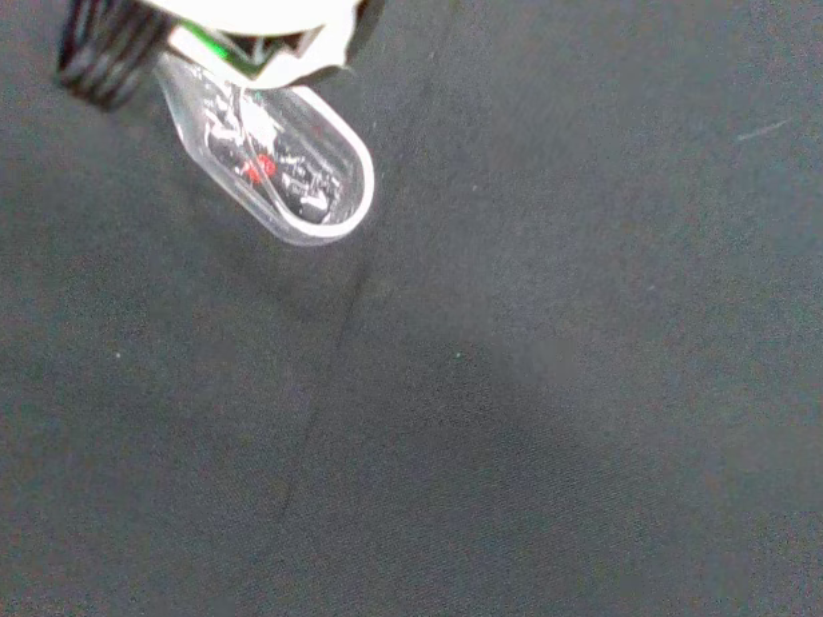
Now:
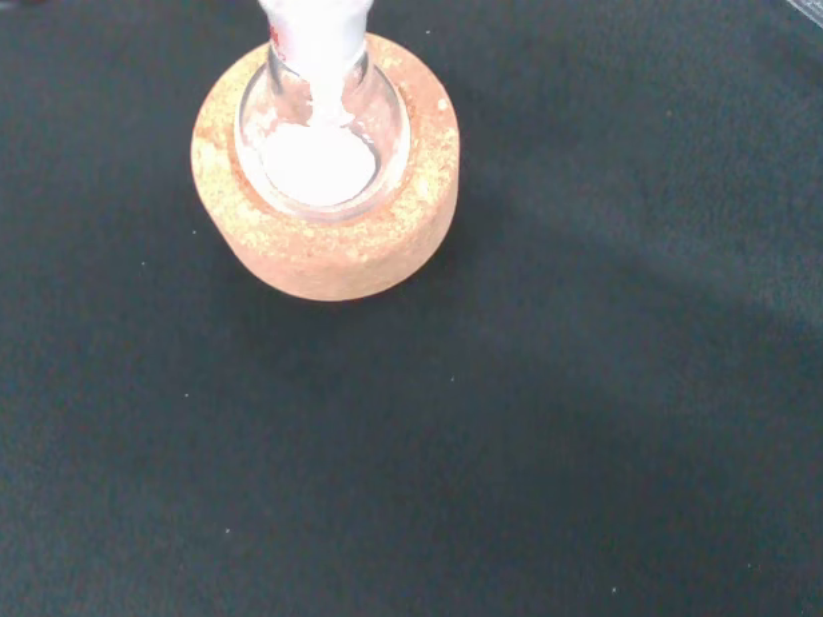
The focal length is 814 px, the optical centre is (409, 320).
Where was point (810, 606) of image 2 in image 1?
out of view
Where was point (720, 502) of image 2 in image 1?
out of view
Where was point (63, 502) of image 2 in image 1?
out of view
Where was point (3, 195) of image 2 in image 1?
out of view
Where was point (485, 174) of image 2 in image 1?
out of view
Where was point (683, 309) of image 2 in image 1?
out of view
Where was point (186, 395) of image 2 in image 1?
out of view
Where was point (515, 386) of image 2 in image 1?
out of view
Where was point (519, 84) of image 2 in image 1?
out of view
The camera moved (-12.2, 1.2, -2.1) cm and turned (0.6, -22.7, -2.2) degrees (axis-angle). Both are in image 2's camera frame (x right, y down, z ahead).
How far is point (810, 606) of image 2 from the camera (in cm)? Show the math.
In image 1: out of view, so can't triangulate
Estimated depth ≈ 22.7 cm
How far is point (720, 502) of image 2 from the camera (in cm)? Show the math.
In image 1: out of view, so can't triangulate
Estimated depth ≈ 23.6 cm
